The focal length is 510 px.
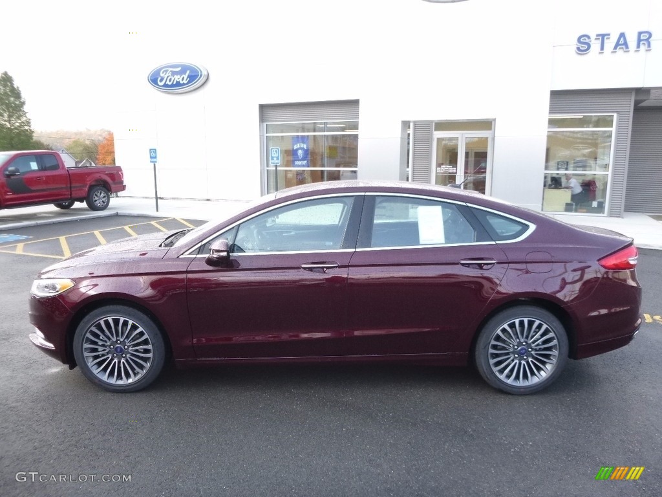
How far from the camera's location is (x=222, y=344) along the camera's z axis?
3865 millimetres

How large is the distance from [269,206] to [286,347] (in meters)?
1.10

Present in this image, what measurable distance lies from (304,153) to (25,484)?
52.0 ft

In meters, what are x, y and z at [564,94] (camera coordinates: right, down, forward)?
(6.62, -4.35, 14.33)

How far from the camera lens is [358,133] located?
16438 millimetres

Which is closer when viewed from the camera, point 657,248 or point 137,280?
point 137,280

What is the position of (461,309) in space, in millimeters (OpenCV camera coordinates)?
(977, 458, 3793)

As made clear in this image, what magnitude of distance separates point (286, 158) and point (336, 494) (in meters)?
16.4

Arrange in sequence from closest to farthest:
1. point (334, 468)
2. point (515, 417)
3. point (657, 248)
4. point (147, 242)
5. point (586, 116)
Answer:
point (334, 468) < point (515, 417) < point (147, 242) < point (657, 248) < point (586, 116)

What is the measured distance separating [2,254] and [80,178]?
621 centimetres

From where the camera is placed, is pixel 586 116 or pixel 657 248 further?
pixel 586 116

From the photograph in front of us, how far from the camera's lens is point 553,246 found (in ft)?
12.6

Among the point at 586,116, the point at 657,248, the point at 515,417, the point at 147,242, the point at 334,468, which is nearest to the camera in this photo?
the point at 334,468

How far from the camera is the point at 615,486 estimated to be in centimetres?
285

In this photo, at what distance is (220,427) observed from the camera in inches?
137

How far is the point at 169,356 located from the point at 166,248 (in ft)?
2.81

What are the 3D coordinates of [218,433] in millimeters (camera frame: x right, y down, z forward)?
(-752, 1241, 3391)

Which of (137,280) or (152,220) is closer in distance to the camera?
(137,280)

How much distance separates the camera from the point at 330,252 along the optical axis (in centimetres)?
380

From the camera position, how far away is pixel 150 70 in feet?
64.6

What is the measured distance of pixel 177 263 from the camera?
384cm

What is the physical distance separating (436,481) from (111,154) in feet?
237

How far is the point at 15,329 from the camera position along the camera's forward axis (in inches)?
216
